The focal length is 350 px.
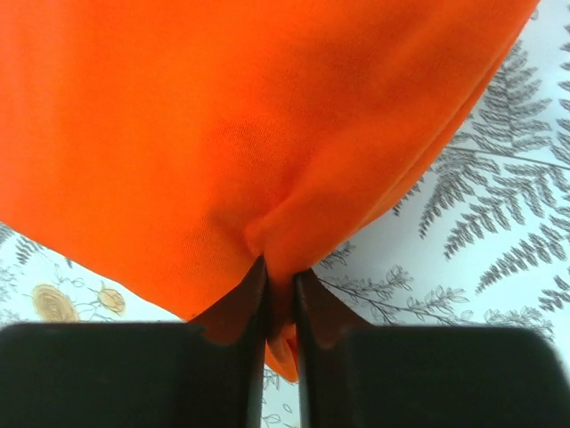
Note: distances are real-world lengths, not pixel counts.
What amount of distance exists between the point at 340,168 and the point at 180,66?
74mm

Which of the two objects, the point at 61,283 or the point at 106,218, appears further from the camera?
the point at 61,283

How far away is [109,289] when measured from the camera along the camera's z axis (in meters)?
0.20

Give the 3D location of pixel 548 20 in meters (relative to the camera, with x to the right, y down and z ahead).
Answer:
(0.075, -0.057, 0.099)

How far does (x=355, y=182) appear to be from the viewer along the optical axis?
12.1 cm

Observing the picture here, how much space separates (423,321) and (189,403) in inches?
4.99

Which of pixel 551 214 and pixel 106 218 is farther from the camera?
pixel 106 218

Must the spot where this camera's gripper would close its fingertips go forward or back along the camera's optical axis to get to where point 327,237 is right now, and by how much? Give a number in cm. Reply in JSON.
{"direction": "back", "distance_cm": 2.0}

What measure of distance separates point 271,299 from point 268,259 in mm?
15

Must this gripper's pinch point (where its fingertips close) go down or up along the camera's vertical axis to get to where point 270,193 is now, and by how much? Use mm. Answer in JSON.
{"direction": "up", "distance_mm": 29}

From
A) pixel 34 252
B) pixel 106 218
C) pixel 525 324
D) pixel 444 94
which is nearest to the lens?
pixel 444 94

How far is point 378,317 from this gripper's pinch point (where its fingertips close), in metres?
0.05

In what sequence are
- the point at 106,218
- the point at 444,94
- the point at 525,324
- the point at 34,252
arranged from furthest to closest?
the point at 34,252 → the point at 106,218 → the point at 525,324 → the point at 444,94

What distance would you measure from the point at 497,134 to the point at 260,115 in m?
0.08

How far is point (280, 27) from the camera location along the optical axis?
11.7 cm

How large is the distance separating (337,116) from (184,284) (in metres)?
0.10

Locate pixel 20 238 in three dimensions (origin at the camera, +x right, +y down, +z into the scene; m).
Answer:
(-0.166, 0.013, 0.218)

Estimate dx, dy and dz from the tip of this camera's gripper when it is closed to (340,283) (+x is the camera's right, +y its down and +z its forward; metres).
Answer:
(0.025, 0.009, 0.003)

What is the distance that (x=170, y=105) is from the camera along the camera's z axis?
142 mm

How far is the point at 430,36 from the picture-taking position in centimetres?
10.6

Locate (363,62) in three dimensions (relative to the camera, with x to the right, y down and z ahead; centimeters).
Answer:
(2.6, -5.1, 11.5)

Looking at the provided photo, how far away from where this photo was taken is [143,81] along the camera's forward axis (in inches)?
5.63

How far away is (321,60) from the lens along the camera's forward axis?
118mm

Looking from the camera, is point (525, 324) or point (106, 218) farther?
point (106, 218)

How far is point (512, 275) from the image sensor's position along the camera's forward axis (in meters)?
0.13

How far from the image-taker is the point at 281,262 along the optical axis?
0.13 metres

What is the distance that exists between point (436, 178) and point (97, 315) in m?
0.21
